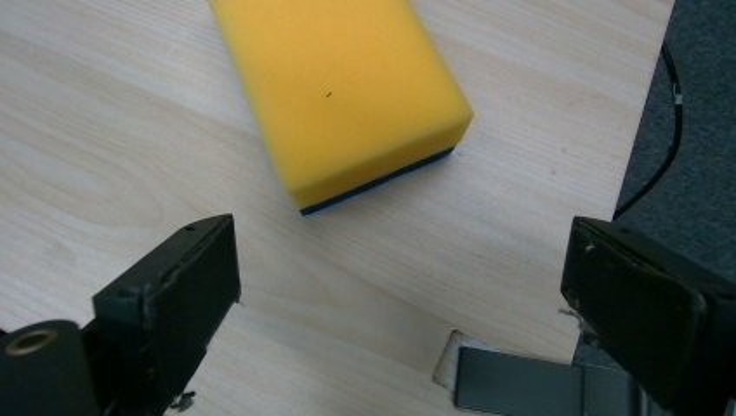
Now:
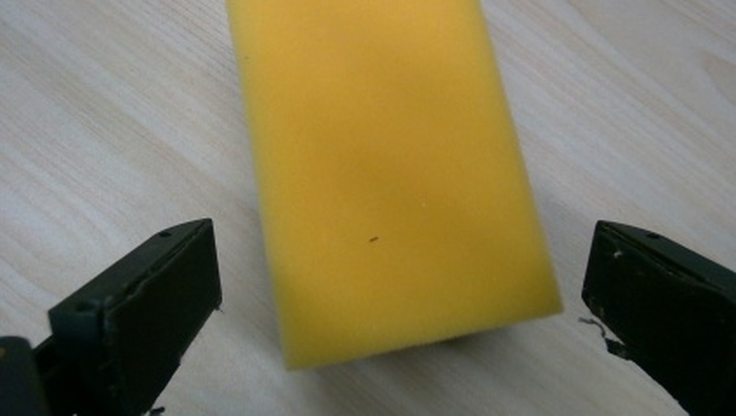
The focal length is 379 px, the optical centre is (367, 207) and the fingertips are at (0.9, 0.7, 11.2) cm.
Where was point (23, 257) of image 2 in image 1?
[71, 203]
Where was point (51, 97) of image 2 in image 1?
[72, 85]
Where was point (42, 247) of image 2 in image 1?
[84, 191]
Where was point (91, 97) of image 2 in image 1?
[102, 79]
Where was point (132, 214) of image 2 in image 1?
[150, 154]
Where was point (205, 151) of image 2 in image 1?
[198, 98]
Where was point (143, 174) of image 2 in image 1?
[152, 124]
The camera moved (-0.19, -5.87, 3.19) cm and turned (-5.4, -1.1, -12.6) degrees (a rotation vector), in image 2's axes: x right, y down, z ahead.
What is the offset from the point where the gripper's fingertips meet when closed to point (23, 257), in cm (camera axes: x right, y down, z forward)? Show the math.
In image 1: (71, 203)
Lens distortion: small
With the camera's turn undone = (71, 203) rotated by (5.4, 1.1, 12.6) degrees = (90, 104)
Shift in y = 104 - 257 = -153 px
Pixels from centre = 104 - 207 = -103 px
Depth = (focal length × move down - pixels from centre × move ahead) / shift = (379 × (-5.87) - (-103) × 3.19) / (-153) = (-2224.73 - (-328.57)) / (-153) = -1896.16 / (-153) = 12.4 cm
Right of the camera ≈ -11.4 cm
Down from the camera ≈ 1.7 cm
Offset = (right, down, depth) - fingertips = (-11.4, 1.7, 12.4) - (0.9, 0.7, 11.2) = (-12.3, 1.0, 1.2) cm
Would the fingertips close on that exact spot? no
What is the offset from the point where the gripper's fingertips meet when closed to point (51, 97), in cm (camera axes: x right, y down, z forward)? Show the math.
In image 1: (72, 85)
Lens distortion: small
With the camera's turn undone = (72, 85) rotated by (5.4, 1.1, 12.6) degrees = (109, -17)
Shift in y = -17 - 97 = -114 px
Pixels from centre = -17 - 207 = -224 px
Depth = (focal length × move down - pixels from centre × move ahead) / shift = (379 × (-5.87) - (-224) × 3.19) / (-114) = (-2224.73 - (-714.56)) / (-114) = -1510.17 / (-114) = 13.2 cm
Right of the camera = (x - centre x) × depth / focal length = (51 - 367) × 13.2 / 379 = -11.0 cm
Down from the camera = (y - centre y) × depth / focal length = (97 - 207) × 13.2 / 379 = -3.8 cm
Offset = (right, down, depth) - fingertips = (-11.0, -3.8, 13.2) - (0.9, 0.7, 11.2) = (-11.9, -4.5, 2.0) cm
Would the fingertips close on that exact spot? no
